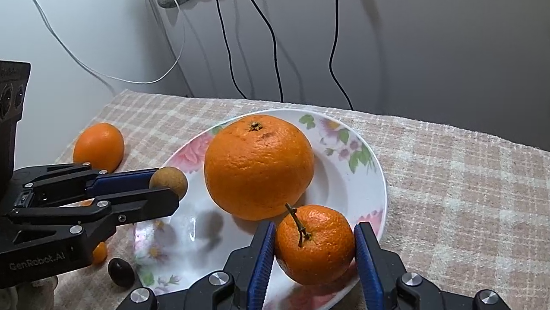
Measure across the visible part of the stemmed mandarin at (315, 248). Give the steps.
Actual size ≈ 3.7 cm
Edge pixels: (315, 204), (315, 286)
Size in pixels = 286 − 204 = 82 px
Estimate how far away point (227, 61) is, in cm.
52.4
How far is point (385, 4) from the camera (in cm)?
32.2
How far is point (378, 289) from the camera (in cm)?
7.5
